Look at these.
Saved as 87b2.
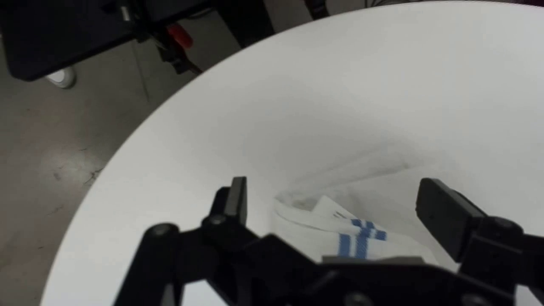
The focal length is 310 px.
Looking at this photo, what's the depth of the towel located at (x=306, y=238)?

0.305 metres

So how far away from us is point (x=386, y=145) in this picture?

0.328 metres

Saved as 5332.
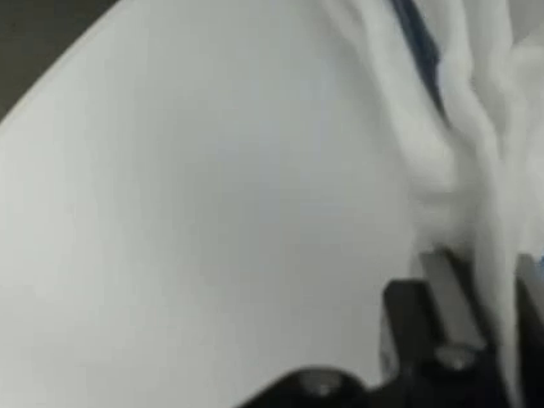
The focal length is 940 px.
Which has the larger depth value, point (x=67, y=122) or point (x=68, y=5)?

point (x=68, y=5)

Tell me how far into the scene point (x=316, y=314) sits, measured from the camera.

0.332 metres

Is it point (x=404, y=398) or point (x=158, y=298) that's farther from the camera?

point (x=158, y=298)

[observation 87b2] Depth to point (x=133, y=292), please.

0.083 metres

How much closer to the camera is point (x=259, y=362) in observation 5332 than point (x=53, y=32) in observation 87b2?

0.074 metres

